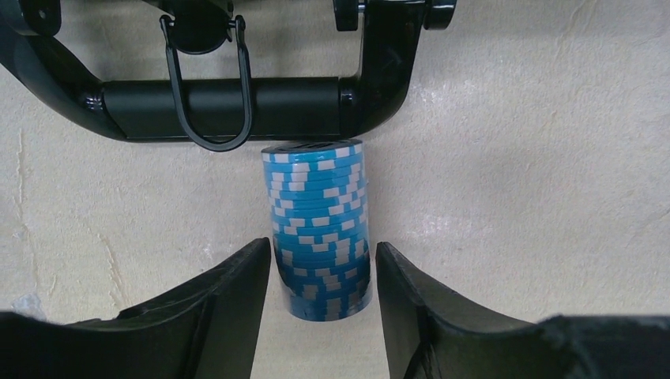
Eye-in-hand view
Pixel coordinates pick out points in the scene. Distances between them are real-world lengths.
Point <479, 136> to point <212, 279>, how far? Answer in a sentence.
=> Point <212, 279> lies at a distance from point <479, 136> of about 124 millimeters.
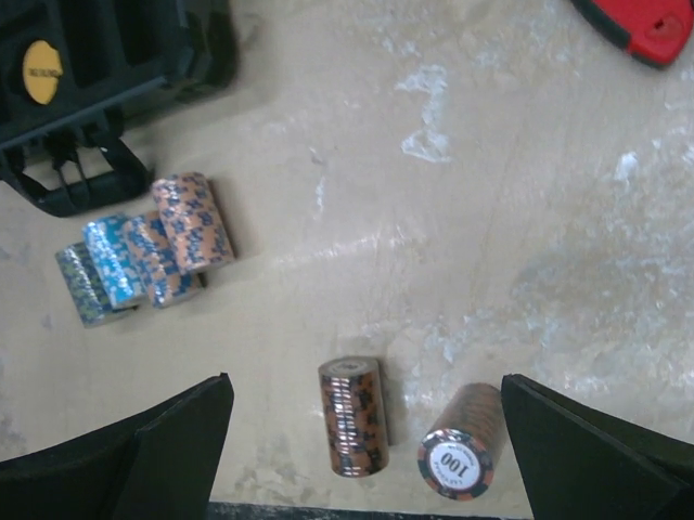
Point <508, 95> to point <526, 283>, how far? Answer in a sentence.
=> Point <526, 283> lies at a distance from point <508, 95> of about 110 millimeters.
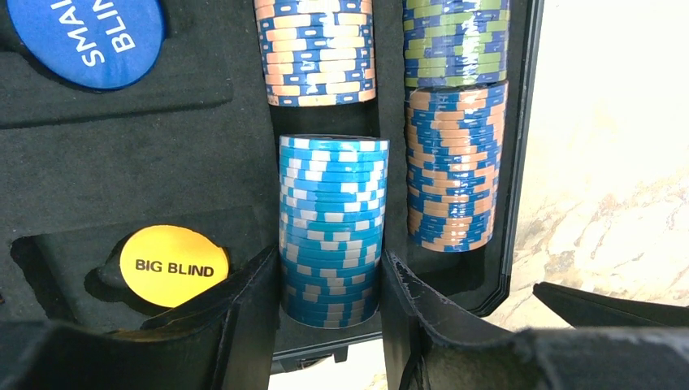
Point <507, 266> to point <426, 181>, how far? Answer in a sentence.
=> Point <426, 181> lies at a distance from point <507, 266> of about 74 millimeters.
